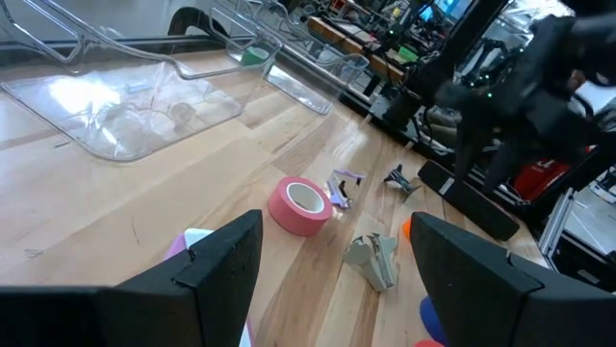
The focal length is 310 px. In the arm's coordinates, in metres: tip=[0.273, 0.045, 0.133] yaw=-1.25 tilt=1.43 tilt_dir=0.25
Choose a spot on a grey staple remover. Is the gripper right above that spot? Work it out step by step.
Grey staple remover: pixel (375, 258)
Going straight down, the gripper lands: below the image
Offset right in the image ≈ 0.117 m
Offset up in the image ≈ 0.142 m
Image right, in the arm's axes = (cos(yaw), sin(yaw)) = (cos(-1.25), sin(-1.25)) = (0.315, -0.949)
Image up, in the arm's axes = (-sin(yaw), cos(yaw)) = (0.949, 0.315)
Move = offset right * image right + offset up * image up = 0.117 * (0.315, -0.949) + 0.142 * (0.949, 0.315) = (0.172, -0.066) m
New position = tip + move = (0.273, 0.045) + (0.172, -0.066) = (0.445, -0.021) m
Length of the move = sqrt(0.172^2 + (-0.066)^2) = 0.184 m
Lined up (within 0.02 m)? 0.184 >= 0.02, so no
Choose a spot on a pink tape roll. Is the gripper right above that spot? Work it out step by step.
Pink tape roll: pixel (303, 204)
Going straight down, the gripper lands: below the image
Offset right in the image ≈ 0.037 m
Offset up in the image ≈ 0.182 m
Image right, in the arm's axes = (cos(yaw), sin(yaw)) = (cos(-1.25), sin(-1.25)) = (0.315, -0.949)
Image up, in the arm's axes = (-sin(yaw), cos(yaw)) = (0.949, 0.315)
Move = offset right * image right + offset up * image up = 0.037 * (0.315, -0.949) + 0.182 * (0.949, 0.315) = (0.184, 0.022) m
New position = tip + move = (0.273, 0.045) + (0.184, 0.022) = (0.457, 0.067) m
Length of the move = sqrt(0.184^2 + 0.022^2) = 0.185 m
Lined up (within 0.02 m)? 0.185 >= 0.02, so no
